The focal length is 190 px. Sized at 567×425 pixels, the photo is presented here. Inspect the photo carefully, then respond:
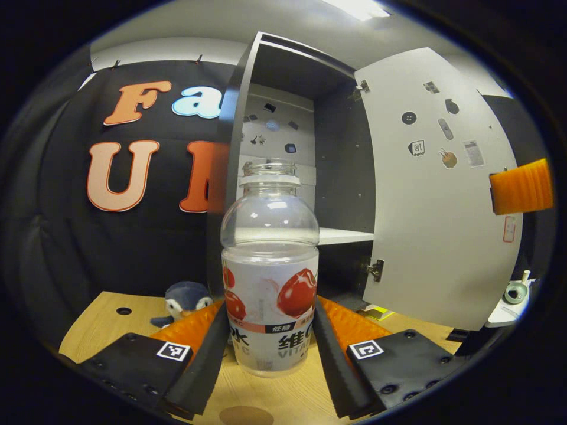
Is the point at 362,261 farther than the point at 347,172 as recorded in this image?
No

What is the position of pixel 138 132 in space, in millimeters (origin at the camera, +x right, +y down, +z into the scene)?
(-560, -363, 521)

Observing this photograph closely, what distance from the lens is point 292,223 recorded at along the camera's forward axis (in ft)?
0.336

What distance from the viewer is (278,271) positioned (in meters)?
0.090

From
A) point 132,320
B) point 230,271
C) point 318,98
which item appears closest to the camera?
point 230,271

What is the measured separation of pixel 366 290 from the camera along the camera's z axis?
0.415 meters

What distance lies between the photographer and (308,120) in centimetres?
69.0

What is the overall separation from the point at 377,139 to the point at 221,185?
0.406 metres

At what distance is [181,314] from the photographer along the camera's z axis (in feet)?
0.877

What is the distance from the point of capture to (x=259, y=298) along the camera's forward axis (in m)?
0.091

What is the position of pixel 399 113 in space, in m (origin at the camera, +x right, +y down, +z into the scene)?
(0.289, -0.276, 0.343)

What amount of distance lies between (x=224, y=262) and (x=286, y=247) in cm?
3.6

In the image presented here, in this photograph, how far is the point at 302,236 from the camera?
103 millimetres

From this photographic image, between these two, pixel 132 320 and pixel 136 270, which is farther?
pixel 136 270

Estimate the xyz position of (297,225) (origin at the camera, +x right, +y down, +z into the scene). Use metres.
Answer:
(0.008, 0.008, 0.103)

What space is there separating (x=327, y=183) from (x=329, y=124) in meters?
0.254

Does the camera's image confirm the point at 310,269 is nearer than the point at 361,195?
Yes

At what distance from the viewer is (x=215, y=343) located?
7.9 centimetres

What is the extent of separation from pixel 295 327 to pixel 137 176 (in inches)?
28.22

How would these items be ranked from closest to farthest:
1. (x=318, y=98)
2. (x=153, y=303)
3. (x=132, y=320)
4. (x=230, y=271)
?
(x=230, y=271)
(x=132, y=320)
(x=153, y=303)
(x=318, y=98)

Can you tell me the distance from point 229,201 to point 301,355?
0.714 feet

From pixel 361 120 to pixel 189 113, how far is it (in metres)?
0.659

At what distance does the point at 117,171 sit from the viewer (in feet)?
1.593
